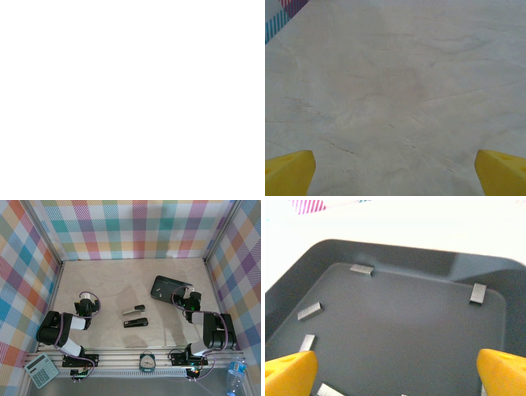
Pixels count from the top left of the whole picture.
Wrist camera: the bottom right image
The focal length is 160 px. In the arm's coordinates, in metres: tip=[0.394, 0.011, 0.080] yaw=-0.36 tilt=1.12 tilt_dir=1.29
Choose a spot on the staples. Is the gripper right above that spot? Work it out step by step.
Staples: at (309, 311)
Spot straight below the gripper: (408, 380)
Offset right in the picture: about -0.124 m
Offset up in the picture: about 0.085 m
Picture right, in the arm's axes = (cos(yaw), sin(yaw)) = (cos(-0.36), sin(-0.36)) = (0.936, -0.352)
Picture up, in the arm's axes = (-sin(yaw), cos(yaw)) = (0.352, 0.936)
Move = offset right * picture right + offset up * picture up = -0.124 * (0.936, -0.352) + 0.085 * (0.352, 0.936) = (-0.086, 0.123) m
Target = tip + move = (0.394, 0.011) + (-0.086, 0.123) = (0.308, 0.134) m
Length of the move = sqrt((-0.086)^2 + 0.123^2) = 0.150 m
Lined up (within 0.02 m)? 0.150 >= 0.02, so no
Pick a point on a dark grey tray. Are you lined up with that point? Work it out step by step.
Dark grey tray: at (387, 253)
Spot straight below the gripper: (408, 380)
Offset right in the picture: about -0.016 m
Offset up in the picture: about 0.149 m
Picture right, in the arm's axes = (cos(yaw), sin(yaw)) = (cos(-0.36), sin(-0.36)) = (0.936, -0.352)
Picture up, in the arm's axes = (-sin(yaw), cos(yaw)) = (0.352, 0.936)
Move = offset right * picture right + offset up * picture up = -0.016 * (0.936, -0.352) + 0.149 * (0.352, 0.936) = (0.037, 0.145) m
Target = tip + move = (0.394, 0.011) + (0.037, 0.145) = (0.431, 0.156) m
Length of the move = sqrt(0.037^2 + 0.145^2) = 0.150 m
Lined up (within 0.02 m)? 0.150 >= 0.02, so no
